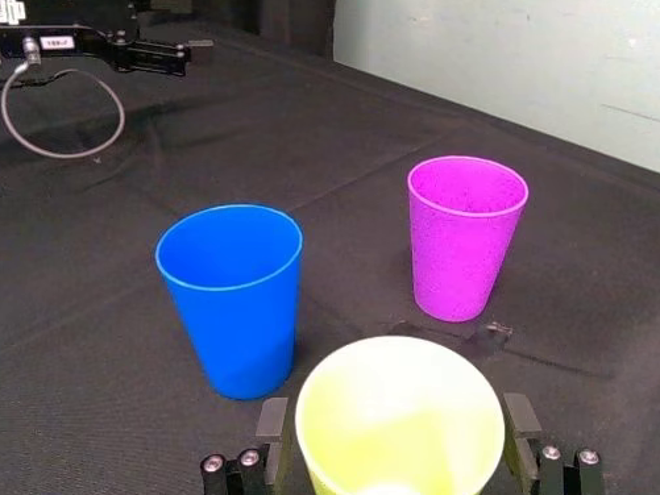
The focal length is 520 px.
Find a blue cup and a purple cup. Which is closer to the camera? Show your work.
Blue cup: pixel (231, 294), depth ≈ 20.8 cm
Purple cup: pixel (467, 232), depth ≈ 25.8 cm
Compare the depths: 20.8 < 25.8
Closer to the camera: blue cup
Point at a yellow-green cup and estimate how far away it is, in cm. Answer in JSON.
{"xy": [401, 432], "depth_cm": 19.9}
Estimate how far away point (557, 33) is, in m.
0.731
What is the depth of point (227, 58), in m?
0.706
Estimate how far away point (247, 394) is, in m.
0.256
